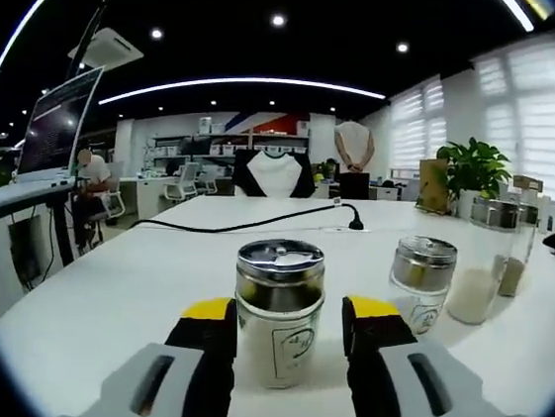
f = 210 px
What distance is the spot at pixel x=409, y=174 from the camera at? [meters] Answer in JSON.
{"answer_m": 3.2}
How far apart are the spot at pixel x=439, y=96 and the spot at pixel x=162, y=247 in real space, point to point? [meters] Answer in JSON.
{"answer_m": 3.6}
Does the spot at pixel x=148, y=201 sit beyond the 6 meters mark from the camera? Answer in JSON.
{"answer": false}
